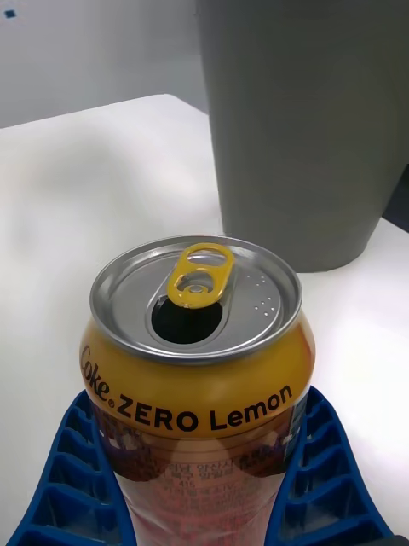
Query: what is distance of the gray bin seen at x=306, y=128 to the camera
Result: Its depth is about 8.9 inches.
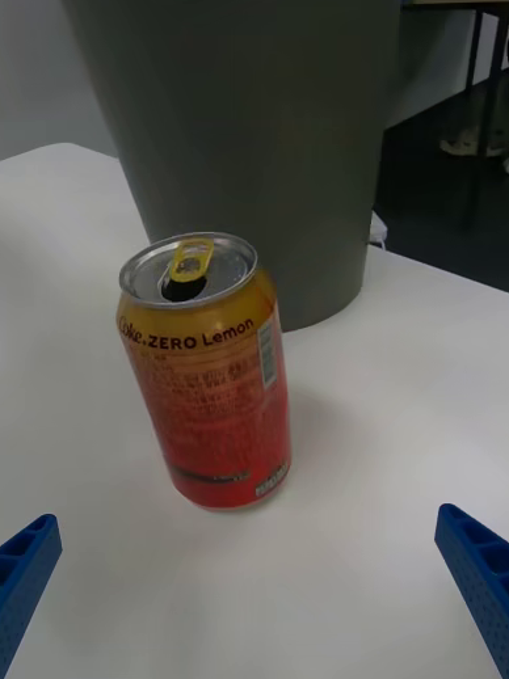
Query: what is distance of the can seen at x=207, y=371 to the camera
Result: Its depth is about 7.7 inches.
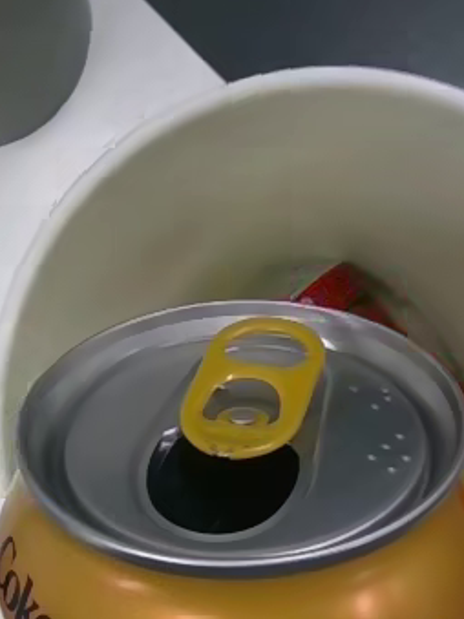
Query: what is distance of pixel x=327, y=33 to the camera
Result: Its depth is about 44.8 inches.
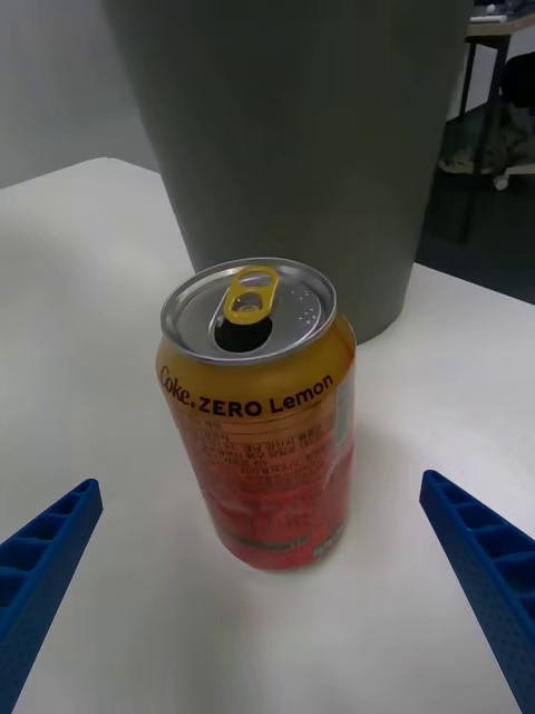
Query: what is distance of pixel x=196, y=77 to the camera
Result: Its depth is about 7.8 inches.
